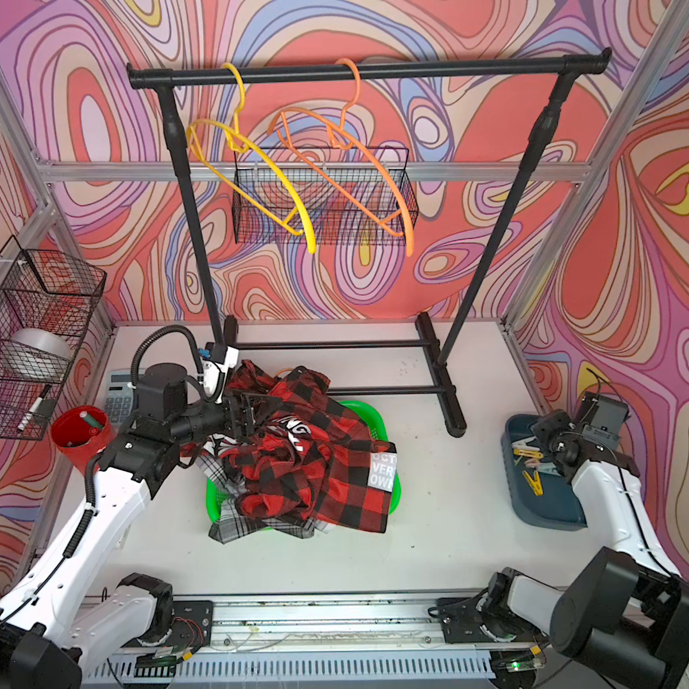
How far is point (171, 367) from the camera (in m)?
0.601
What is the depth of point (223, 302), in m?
1.216
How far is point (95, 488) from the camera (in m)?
0.502
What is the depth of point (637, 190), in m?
0.808
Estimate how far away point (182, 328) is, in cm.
57.1
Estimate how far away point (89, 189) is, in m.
0.948
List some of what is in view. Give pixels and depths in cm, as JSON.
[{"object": "yellow plastic hanger", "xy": [224, 153], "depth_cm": 90.9}, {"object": "grey tape roll", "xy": [44, 354], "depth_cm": 71.4}, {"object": "black clothes rack", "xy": [561, 70], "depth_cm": 58.9}]
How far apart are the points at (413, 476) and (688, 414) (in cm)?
49.3
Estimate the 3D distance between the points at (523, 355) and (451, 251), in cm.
38.7
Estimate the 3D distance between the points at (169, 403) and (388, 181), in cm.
44.5
